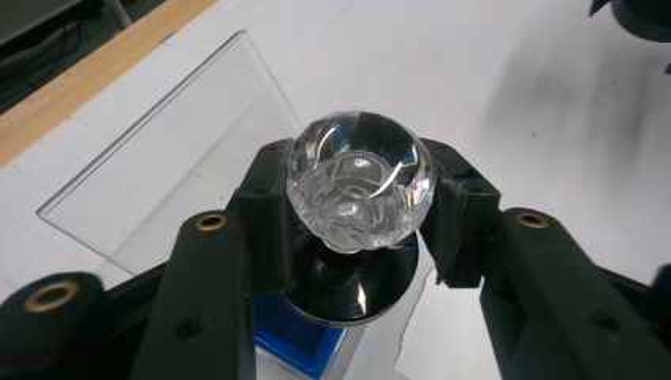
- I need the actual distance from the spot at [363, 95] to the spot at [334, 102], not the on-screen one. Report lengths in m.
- 0.025 meters
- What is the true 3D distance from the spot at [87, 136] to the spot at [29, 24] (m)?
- 1.494 meters
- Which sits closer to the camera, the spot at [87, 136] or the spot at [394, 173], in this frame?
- the spot at [394, 173]
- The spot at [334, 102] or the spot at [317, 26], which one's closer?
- the spot at [334, 102]
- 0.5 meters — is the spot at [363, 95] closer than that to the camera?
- yes
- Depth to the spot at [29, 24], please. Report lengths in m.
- 1.290 meters
